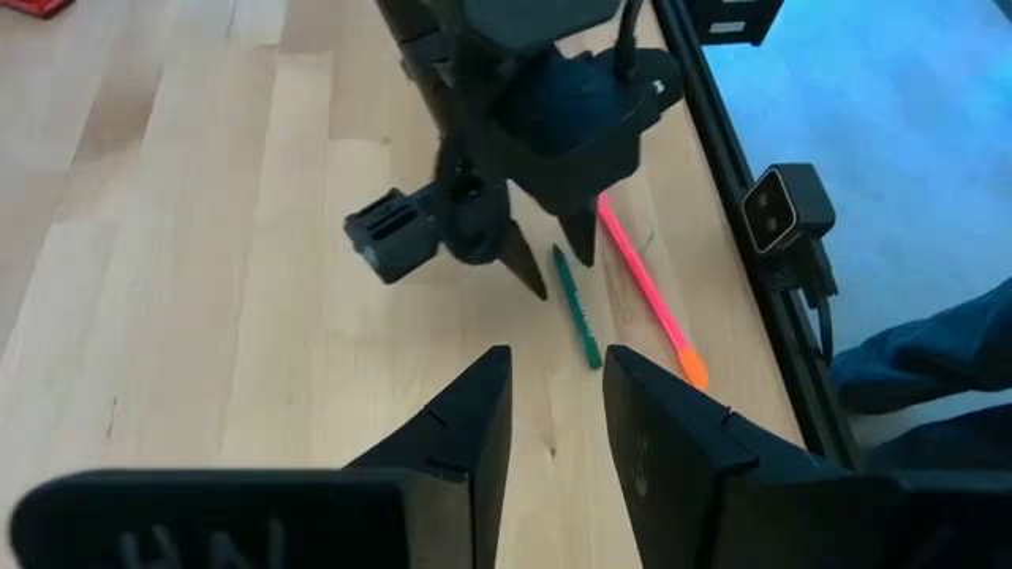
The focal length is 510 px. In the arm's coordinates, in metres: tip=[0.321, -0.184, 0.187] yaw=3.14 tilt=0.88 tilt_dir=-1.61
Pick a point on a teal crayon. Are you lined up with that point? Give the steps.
Teal crayon: at (577, 313)
Where the gripper would land, going straight down: (515, 506)
Offset right in the picture ~ 0.040 m
Offset up in the picture ~ 0.113 m
Picture right, in the arm's axes = (cos(yaw), sin(yaw)) = (cos(3.14), sin(3.14)) = (-1.000, 0.002)
Picture up, in the arm's axes = (-sin(yaw), cos(yaw)) = (-0.002, -1.000)
Move = offset right * picture right + offset up * picture up = 0.040 * (-1.000, 0.002) + 0.113 * (-0.002, -1.000) = (-0.040, -0.113) m
Goal = tip + move = (0.321, -0.184) + (-0.040, -0.113) = (0.281, -0.297) m
Length of the move = sqrt((-0.040)**2 + (-0.113)**2) = 0.120 m
Lined up (within 0.02 m)? 0.120 >= 0.02, so no
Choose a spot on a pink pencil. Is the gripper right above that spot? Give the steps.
Pink pencil: at (690, 362)
Where the gripper would land, going straight down: (515, 506)
Offset right in the picture ~ 0.106 m
Offset up in the picture ~ 0.080 m
Picture right, in the arm's axes = (cos(yaw), sin(yaw)) = (cos(3.14), sin(3.14)) = (-1.000, 0.002)
Picture up, in the arm's axes = (-sin(yaw), cos(yaw)) = (-0.002, -1.000)
Move = offset right * picture right + offset up * picture up = 0.106 * (-1.000, 0.002) + 0.080 * (-0.002, -1.000) = (-0.106, -0.080) m
Goal = tip + move = (0.321, -0.184) + (-0.106, -0.080) = (0.215, -0.264) m
Length of the move = sqrt((-0.106)**2 + (-0.080)**2) = 0.133 m
Lined up (within 0.02 m)? 0.133 >= 0.02, so no
